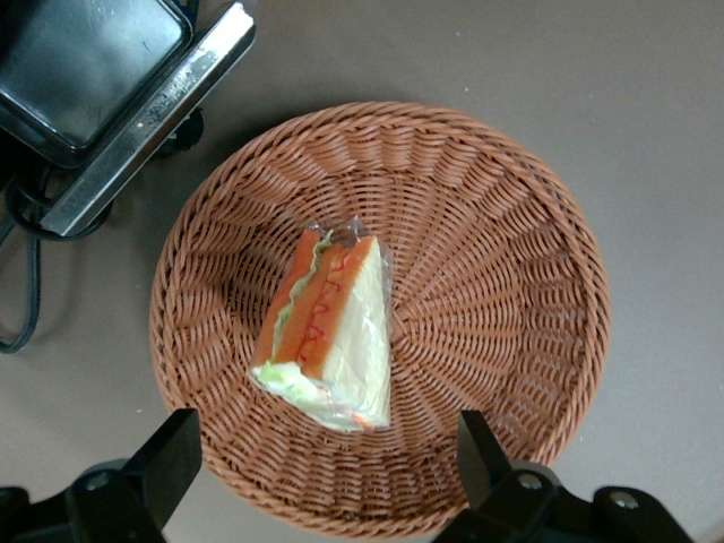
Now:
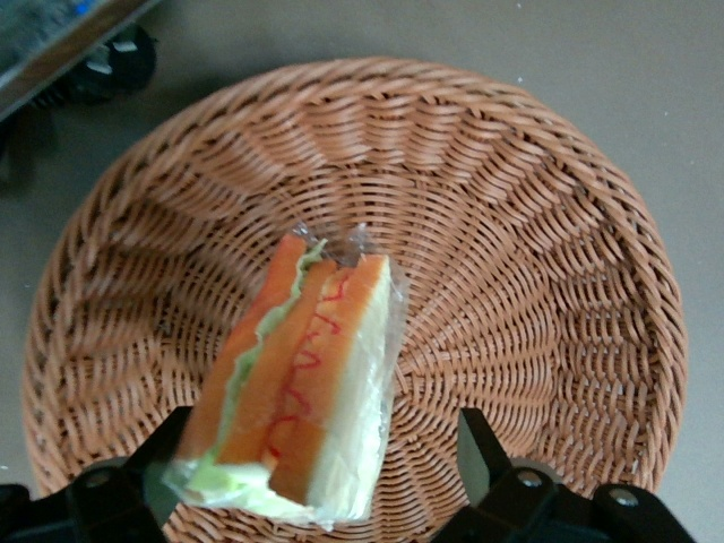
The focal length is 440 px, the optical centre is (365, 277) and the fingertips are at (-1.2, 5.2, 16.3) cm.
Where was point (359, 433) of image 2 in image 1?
[361, 352]
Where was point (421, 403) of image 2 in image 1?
[418, 340]
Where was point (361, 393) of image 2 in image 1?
[359, 326]
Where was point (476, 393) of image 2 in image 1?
[459, 329]
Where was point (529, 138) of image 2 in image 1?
[463, 142]
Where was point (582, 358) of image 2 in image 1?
[540, 296]
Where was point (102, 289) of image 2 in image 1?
[190, 280]
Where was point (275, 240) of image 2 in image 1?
[298, 234]
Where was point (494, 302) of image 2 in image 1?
[464, 260]
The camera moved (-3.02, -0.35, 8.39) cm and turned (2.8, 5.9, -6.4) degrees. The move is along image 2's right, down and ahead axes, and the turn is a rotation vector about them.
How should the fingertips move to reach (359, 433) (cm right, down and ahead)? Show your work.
Match in image 1: (361, 352)
Lens distortion: small
Corrected for the turn = (361, 352) rotated by (-2.8, -5.9, 6.4) degrees = (306, 371)
Parallax in y = 371 - 433 = -62 px
Pixels from centre = 371 - 277 = 94 px
Depth = (focal length × move down - pixels from centre × move ahead) / parallax = (440 × (-0.35) - 94 × 8.39) / (-62) = (-154 - 788.66) / (-62) = -942.66 / (-62) = 15.2 cm
Right of the camera = (x - centre x) × depth / focal length = (359 - 365) × 15.2 / 440 = -0.2 cm
Down from the camera = (y - centre y) × depth / focal length = (433 - 277) × 15.2 / 440 = 5.4 cm
From the fingertips = (right, down, depth) - fingertips = (-0.2, 5.4, 15.2) - (-1.2, 5.2, 16.3) = (1.0, 0.2, -1.1) cm
Between the fingers? yes
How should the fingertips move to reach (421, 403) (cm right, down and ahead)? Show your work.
Match in image 1: (418, 340)
Lens distortion: small
Corrected for the turn = (418, 340) rotated by (-2.8, -5.9, 6.4) degrees = (364, 365)
Parallax in x = 364 - 421 = -57 px
Pixels from centre = 364 - 365 = -1 px
Depth = (focal length × move right - pixels from centre × move ahead) / parallax = (440 × (-3.02) - (-1) × 8.39) / (-57) = (-1328.8 - (-8.39)) / (-57) = -1320.41 / (-57) = 23.2 cm
Right of the camera = (x - centre x) × depth / focal length = (421 - 365) × 23.2 / 440 = 3.0 cm
Down from the camera = (y - centre y) × depth / focal length = (403 - 277) × 23.2 / 440 = 6.6 cm
From the fingertips = (right, down, depth) - fingertips = (3.0, 6.6, 23.2) - (-1.2, 5.2, 16.3) = (4.2, 1.4, 6.9) cm
Between the fingers? no
